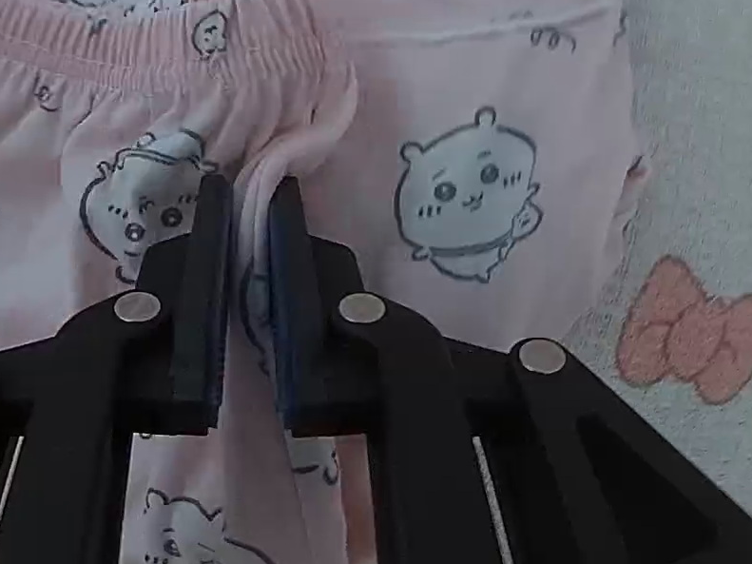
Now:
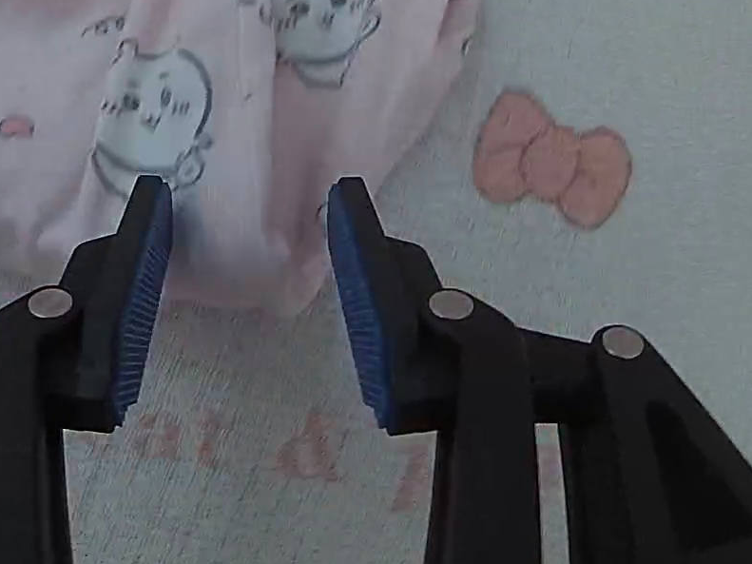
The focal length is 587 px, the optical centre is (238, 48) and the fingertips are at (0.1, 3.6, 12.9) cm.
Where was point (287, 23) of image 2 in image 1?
[430, 209]
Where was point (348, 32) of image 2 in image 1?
[500, 218]
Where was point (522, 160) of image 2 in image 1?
[668, 337]
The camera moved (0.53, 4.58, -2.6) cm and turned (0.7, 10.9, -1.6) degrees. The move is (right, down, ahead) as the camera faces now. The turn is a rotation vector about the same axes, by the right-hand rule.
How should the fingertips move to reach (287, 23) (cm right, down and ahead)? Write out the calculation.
In image 1: (430, 209)
Lens distortion: large, but it has little effect on this depth
With the camera's turn undone = (430, 209) rotated by (-0.7, -10.9, 1.6) degrees = (308, 213)
Shift in y = 213 - 23 = 190 px
Pixels from centre = 213 - 48 = 165 px
Depth = (focal length × move down - pixels from centre × move ahead) / shift = (587 × 4.58 - 165 × (-2.6)) / 190 = (2688.46 - (-429)) / 190 = 3117.46 / 190 = 16.4 cm
Right of the camera = (x - centre x) × depth / focal length = (287 - 238) × 16.4 / 587 = 1.4 cm
Down from the camera = (y - centre y) × depth / focal length = (23 - 48) × 16.4 / 587 = -0.7 cm
From the fingertips = (right, down, depth) - fingertips = (1.4, -0.7, 16.4) - (0.1, 3.6, 12.9) = (1.3, -4.3, 3.5) cm
Between the fingers? no
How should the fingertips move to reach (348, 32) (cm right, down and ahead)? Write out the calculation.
In image 1: (500, 218)
Lens distortion: too large to triangulate
Depth by eye ≈ 15.5 cm
Right of the camera = (x - centre x) × depth / focal length = (348 - 238) × 15.5 / 587 = 2.9 cm
Down from the camera = (y - centre y) × depth / focal length = (32 - 48) × 15.5 / 587 = -0.4 cm
From the fingertips = (right, down, depth) - fingertips = (2.9, -0.4, 15.5) - (0.1, 3.6, 12.9) = (2.8, -4.0, 2.6) cm
Between the fingers? no
